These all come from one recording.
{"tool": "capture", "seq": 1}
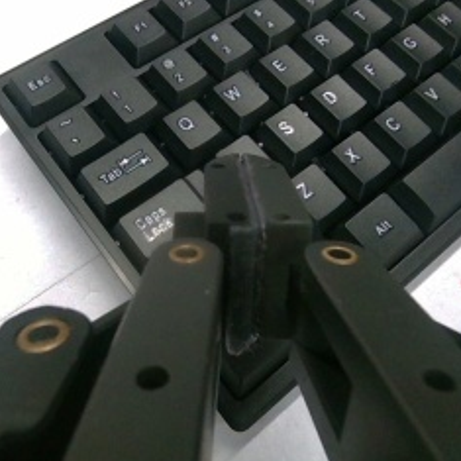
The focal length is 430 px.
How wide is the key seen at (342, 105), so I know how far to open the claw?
About 1.7 cm.
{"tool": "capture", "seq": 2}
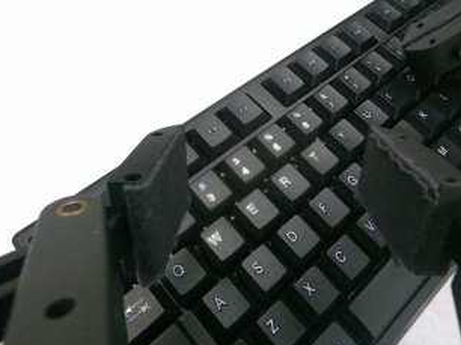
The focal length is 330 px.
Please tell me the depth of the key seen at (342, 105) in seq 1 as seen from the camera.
About 13.1 cm.
